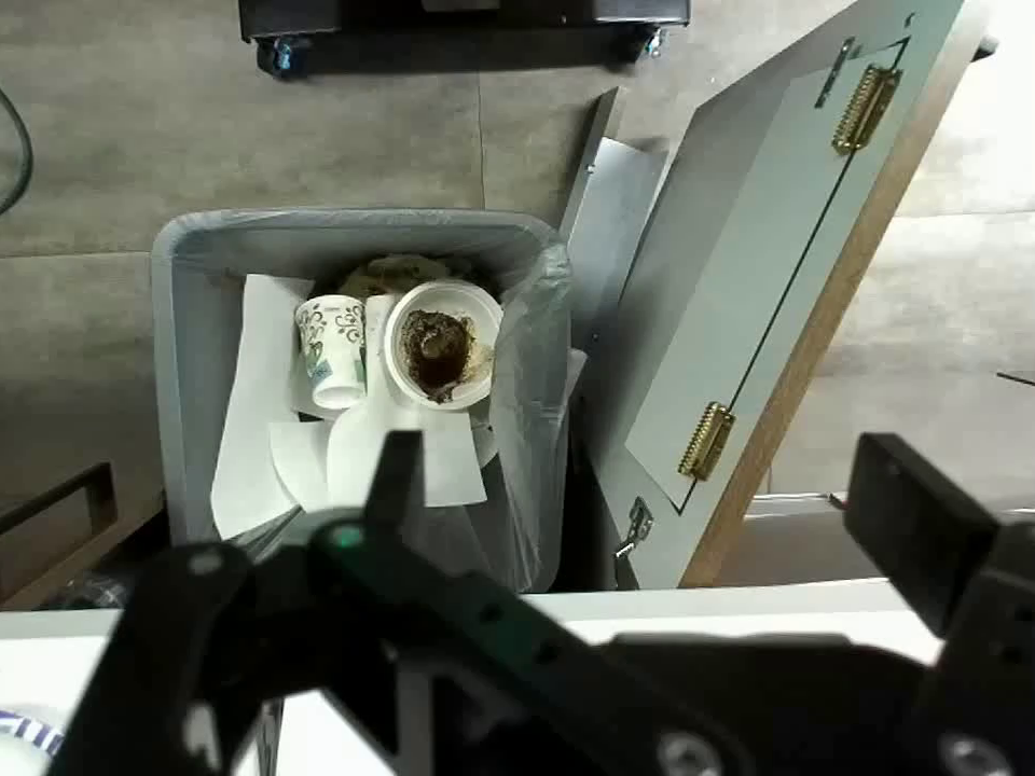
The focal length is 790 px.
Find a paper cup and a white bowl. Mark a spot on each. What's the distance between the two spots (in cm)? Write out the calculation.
Paper cup: at (329, 316), depth ~ 92.6 cm
White bowl: at (453, 298), depth ~ 96.6 cm
Gap in the image plane ~ 14.6 cm
Depth gap = 96.6 - 92.6 = 4.0 cm
Total distance = sqrt(gap in the image plane**2 + depth gap**2) = sqrt(14.6**2 + 4.0**2) = 15.1 cm
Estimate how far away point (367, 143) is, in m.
1.25
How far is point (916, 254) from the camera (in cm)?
130.4
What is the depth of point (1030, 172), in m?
1.27
